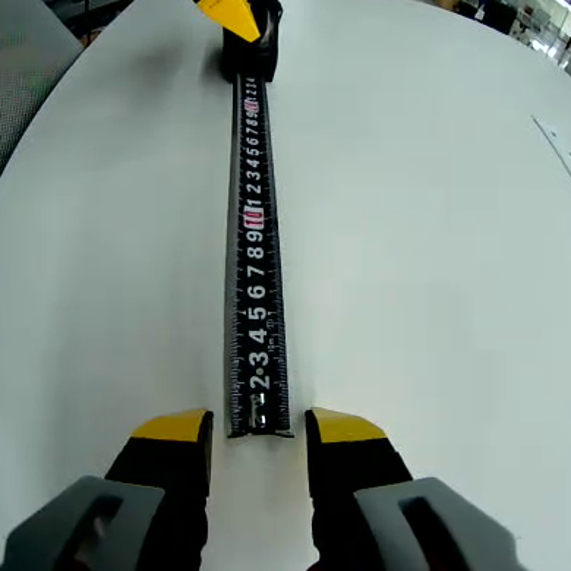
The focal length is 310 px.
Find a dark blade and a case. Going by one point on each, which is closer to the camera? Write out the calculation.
Dark blade: at (259, 245), depth ~ 14.7 cm
Case: at (262, 38), depth ~ 19.7 cm
Compare the depths: 14.7 < 19.7
Closer: dark blade
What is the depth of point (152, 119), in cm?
21.3
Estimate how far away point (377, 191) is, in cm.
17.5
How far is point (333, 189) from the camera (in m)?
0.176
